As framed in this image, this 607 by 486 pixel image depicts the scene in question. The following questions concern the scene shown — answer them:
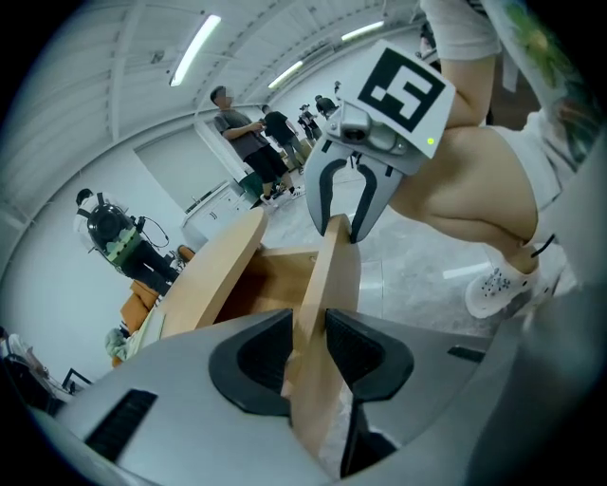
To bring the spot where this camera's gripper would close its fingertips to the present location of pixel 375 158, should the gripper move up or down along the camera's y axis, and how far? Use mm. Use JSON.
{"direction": "up", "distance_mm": 132}

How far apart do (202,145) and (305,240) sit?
11.192ft

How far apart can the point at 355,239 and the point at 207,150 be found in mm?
3864

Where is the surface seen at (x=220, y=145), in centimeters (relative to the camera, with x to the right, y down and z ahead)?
(-200.1, -222.6, 265.9)

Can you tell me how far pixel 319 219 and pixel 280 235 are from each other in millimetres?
1239

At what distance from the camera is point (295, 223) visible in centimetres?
139.8

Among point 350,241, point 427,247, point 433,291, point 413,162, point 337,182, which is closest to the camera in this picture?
point 413,162

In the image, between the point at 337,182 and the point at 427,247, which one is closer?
the point at 427,247

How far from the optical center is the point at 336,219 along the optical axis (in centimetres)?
17.1

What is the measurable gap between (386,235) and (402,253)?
5.42 inches

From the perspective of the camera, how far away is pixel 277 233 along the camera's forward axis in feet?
4.716

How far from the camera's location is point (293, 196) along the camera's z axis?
6.806 ft

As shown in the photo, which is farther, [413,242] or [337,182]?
[337,182]

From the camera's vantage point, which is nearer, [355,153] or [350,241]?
[355,153]

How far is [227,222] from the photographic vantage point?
6.946 ft

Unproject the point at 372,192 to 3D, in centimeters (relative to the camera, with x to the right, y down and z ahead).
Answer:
(7.0, -5.2, 14.0)

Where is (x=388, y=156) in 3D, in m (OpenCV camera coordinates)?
(0.076, -0.080, 0.111)

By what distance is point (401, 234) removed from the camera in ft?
1.952

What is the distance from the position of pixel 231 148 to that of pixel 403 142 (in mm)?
4284

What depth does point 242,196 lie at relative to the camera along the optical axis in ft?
9.993

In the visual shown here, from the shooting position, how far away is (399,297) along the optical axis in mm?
428

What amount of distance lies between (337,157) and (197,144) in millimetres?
3845

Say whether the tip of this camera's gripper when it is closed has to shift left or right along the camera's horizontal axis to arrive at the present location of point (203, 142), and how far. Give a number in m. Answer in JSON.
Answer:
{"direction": "left", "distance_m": 2.343}

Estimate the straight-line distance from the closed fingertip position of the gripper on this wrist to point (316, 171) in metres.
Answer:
0.129

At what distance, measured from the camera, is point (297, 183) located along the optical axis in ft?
8.450

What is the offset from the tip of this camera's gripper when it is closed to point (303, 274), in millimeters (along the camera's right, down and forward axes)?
(-13, -4, 96)

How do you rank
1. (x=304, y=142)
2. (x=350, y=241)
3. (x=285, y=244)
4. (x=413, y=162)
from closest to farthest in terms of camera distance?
(x=413, y=162)
(x=350, y=241)
(x=285, y=244)
(x=304, y=142)
